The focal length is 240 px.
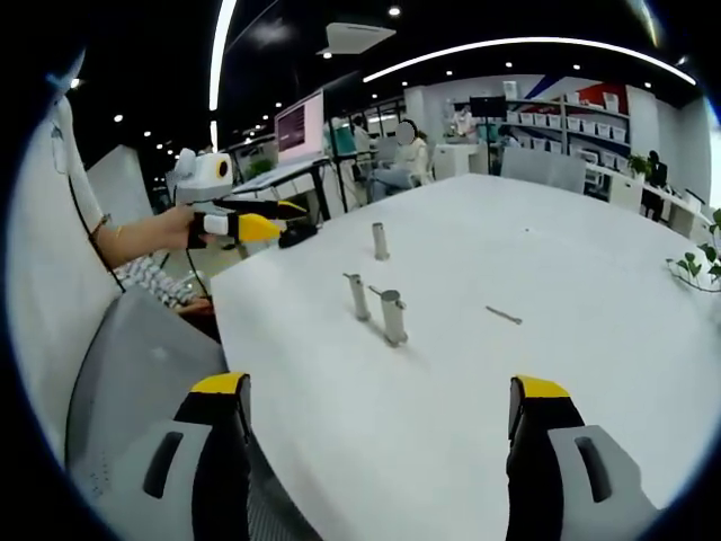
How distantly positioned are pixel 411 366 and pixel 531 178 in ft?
3.479

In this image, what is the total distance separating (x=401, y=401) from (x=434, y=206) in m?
0.568

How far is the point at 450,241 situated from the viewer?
17.56 inches

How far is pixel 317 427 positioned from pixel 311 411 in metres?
0.019

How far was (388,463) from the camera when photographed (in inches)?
5.72

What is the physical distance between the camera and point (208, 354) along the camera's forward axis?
26.1cm

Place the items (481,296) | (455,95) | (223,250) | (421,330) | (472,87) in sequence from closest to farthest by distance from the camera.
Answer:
(421,330)
(481,296)
(223,250)
(472,87)
(455,95)

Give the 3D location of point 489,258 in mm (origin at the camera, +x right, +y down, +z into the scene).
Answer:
(200, -28, 374)

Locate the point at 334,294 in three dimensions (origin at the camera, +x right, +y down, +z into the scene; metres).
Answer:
(-0.058, 0.030, 0.359)

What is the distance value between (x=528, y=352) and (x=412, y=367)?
0.421 ft

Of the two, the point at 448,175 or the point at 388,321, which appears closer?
the point at 388,321

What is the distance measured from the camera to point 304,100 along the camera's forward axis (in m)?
0.657

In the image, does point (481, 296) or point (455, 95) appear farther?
point (455, 95)

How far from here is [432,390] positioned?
20.0 centimetres

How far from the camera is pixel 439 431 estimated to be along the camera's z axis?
0.163m

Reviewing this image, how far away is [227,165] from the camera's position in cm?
25.4

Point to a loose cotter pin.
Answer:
[503, 315]

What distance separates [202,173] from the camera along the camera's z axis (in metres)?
0.220
